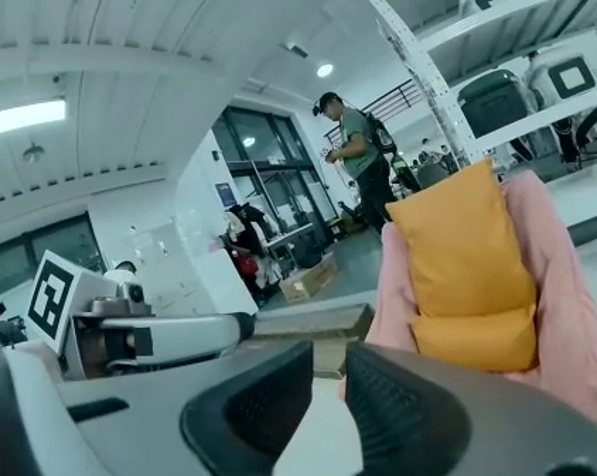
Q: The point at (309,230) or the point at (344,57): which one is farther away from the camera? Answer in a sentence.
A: Measured from the camera, the farther of the point at (309,230) and the point at (344,57) is the point at (344,57).
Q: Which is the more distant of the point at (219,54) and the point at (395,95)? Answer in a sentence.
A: Of the point at (219,54) and the point at (395,95), the more distant from the viewpoint is the point at (395,95).
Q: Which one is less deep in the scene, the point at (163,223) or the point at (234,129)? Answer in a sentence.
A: From the camera's viewpoint, the closer of the point at (163,223) and the point at (234,129) is the point at (163,223).
